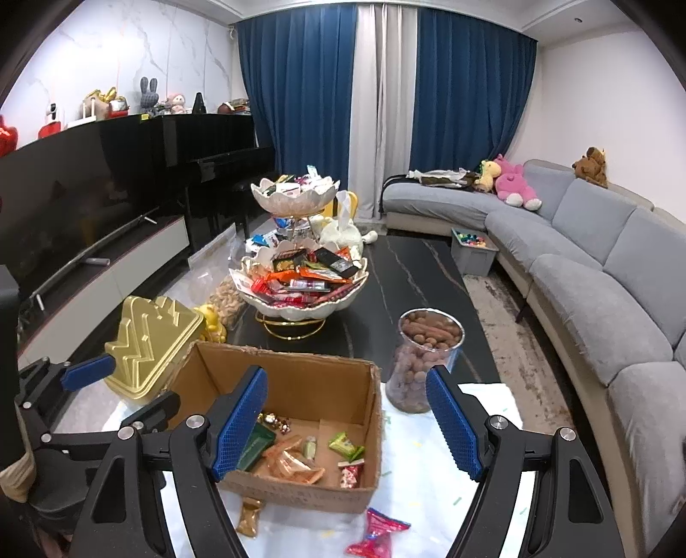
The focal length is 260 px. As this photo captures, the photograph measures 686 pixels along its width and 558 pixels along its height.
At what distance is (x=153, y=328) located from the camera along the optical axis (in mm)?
324

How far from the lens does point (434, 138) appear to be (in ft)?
6.87

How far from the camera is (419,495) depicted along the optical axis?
27.3cm

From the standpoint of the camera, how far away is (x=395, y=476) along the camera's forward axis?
300 mm

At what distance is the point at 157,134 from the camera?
45.01 inches

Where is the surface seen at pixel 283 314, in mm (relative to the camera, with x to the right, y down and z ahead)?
(-113, 34, 462)

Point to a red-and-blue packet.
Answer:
(380, 532)

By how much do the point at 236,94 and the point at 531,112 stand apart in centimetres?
312.2

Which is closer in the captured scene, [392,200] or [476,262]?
[476,262]

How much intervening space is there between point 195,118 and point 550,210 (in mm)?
2781

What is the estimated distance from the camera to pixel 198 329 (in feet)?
1.32

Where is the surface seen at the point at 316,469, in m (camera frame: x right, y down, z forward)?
(-0.039, 0.227, 0.291)

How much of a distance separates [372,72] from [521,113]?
1.53 meters

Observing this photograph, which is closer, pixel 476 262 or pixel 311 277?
pixel 311 277

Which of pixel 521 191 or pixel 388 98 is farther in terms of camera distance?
pixel 388 98

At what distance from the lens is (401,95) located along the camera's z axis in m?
1.92

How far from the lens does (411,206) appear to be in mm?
1721

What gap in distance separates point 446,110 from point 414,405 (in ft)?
8.47
